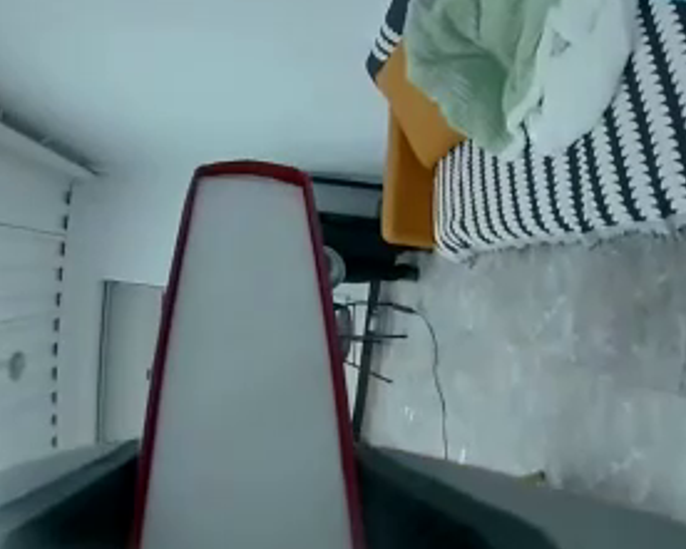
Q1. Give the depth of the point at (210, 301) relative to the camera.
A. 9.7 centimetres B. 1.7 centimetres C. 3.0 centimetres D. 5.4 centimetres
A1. A.

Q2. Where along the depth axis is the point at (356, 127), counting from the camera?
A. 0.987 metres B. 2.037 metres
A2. B.

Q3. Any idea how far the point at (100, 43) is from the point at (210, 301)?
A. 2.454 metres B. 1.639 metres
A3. B.

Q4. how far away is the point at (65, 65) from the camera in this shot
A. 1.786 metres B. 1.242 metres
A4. B.

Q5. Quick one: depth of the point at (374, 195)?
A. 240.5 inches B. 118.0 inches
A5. B.

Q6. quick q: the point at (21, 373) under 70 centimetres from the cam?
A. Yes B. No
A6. B.

